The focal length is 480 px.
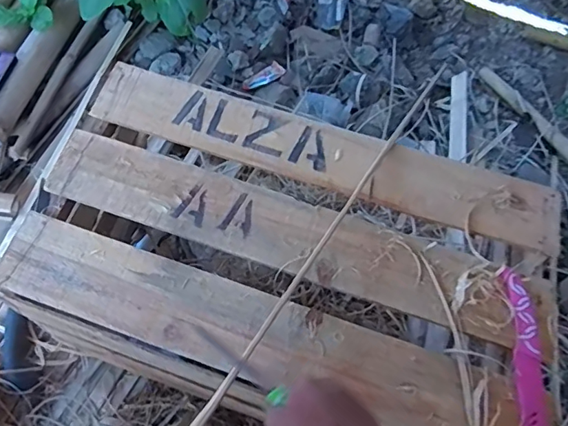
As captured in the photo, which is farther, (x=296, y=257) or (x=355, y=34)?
(x=355, y=34)

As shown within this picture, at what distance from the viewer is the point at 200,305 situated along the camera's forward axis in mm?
522

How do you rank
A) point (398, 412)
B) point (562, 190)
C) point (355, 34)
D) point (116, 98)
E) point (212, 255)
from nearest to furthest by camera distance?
1. point (398, 412)
2. point (116, 98)
3. point (212, 255)
4. point (562, 190)
5. point (355, 34)

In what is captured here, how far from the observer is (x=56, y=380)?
0.774m

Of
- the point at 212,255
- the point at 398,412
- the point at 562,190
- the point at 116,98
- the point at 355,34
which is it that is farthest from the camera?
the point at 355,34

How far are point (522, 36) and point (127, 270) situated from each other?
4.211ft

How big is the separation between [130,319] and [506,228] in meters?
0.447

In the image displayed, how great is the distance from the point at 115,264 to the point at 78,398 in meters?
0.397

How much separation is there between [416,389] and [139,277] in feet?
1.007

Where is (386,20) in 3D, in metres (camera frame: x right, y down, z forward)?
(0.266, -0.524, 1.360)

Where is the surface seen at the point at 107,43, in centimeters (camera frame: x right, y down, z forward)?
(-44.3, -42.6, 113.0)

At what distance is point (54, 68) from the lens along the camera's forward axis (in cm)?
101.5

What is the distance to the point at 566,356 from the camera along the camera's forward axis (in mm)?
942

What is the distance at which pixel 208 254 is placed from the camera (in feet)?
2.921

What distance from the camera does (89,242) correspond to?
0.528 meters

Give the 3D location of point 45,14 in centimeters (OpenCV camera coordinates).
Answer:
(-54.0, -45.2, 99.7)

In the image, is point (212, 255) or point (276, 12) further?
point (276, 12)

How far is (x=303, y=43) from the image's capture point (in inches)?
51.21

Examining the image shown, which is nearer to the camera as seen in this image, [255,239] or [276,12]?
[255,239]

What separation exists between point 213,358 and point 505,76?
46.16 inches

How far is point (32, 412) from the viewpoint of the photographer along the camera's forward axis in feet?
2.403

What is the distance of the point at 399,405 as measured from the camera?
0.518 metres

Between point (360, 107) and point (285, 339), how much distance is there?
798mm
